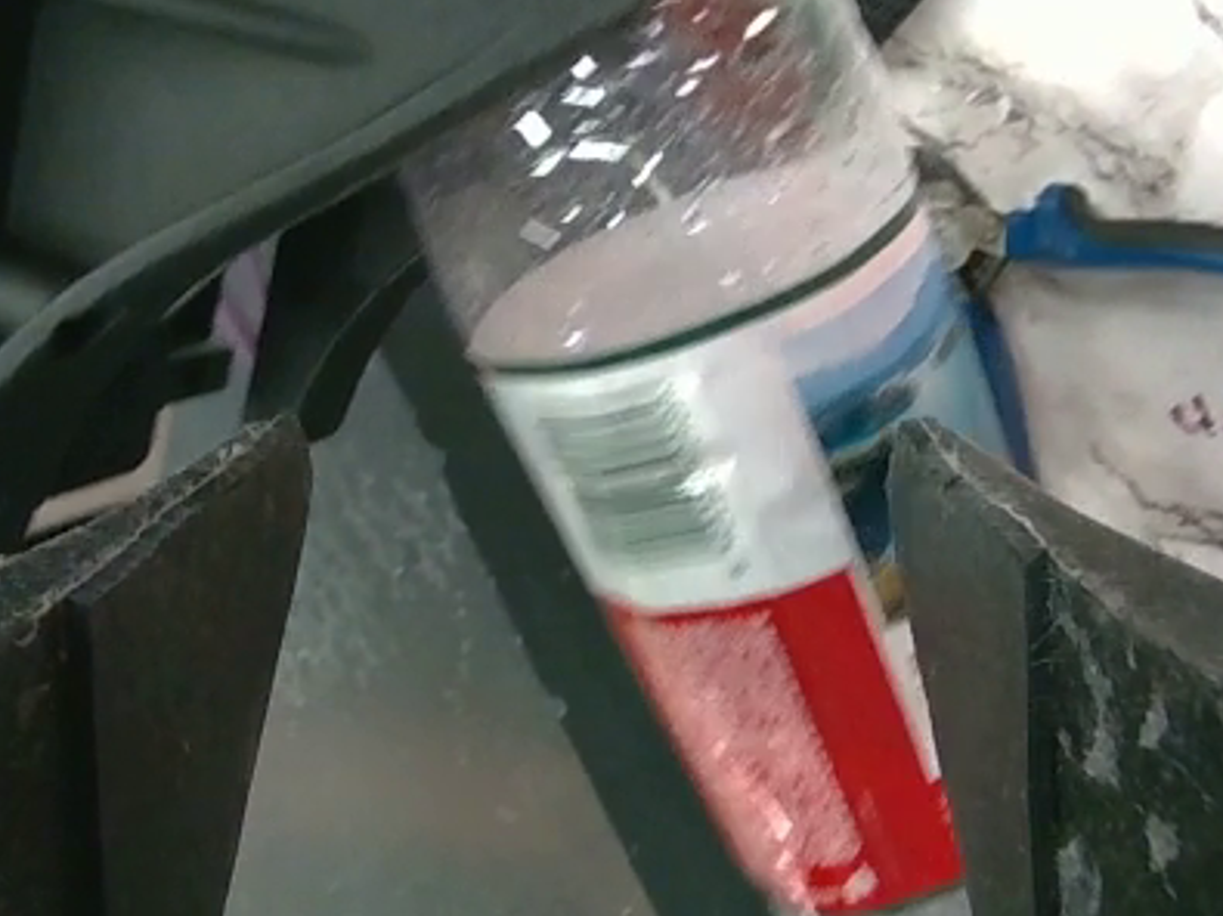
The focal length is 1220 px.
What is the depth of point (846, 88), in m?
0.148
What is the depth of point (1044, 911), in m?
0.092
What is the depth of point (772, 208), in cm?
14.1
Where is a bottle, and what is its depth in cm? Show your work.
Pixel: (698, 286)
Edge pixels: (462, 332), (911, 182)
Apparent size = √((911 - 462)² + (332 - 182)²) = 473 px
True size ≈ 6.0 cm
Depth = focal length · true size / apparent size = 1220 · 6.0 / 473 = 15.5 cm
